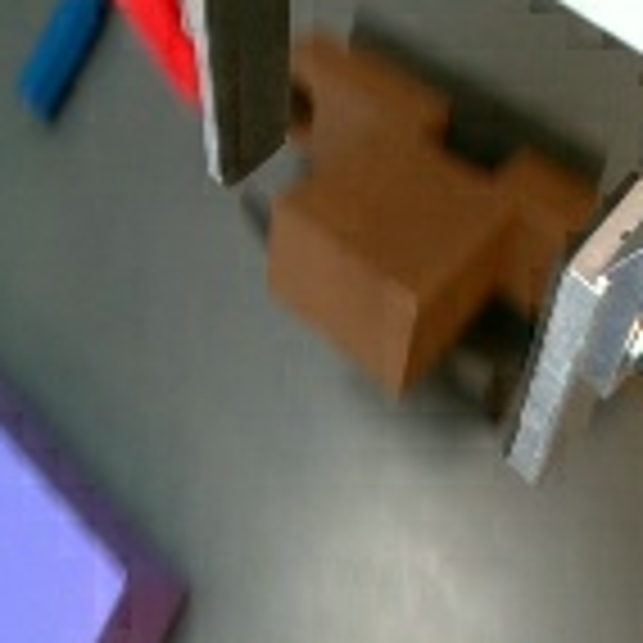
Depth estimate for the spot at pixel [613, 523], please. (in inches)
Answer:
10.7 in.
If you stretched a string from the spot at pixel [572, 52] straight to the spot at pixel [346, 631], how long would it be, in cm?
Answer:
~21.9 cm
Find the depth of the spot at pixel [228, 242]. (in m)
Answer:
I'd estimate 0.358 m.
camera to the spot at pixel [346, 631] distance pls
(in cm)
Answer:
The camera is 29.2 cm from the spot at pixel [346, 631].
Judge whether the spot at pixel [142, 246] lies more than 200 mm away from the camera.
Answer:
yes
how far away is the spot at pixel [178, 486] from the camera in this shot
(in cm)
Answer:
That's 33.3 cm.
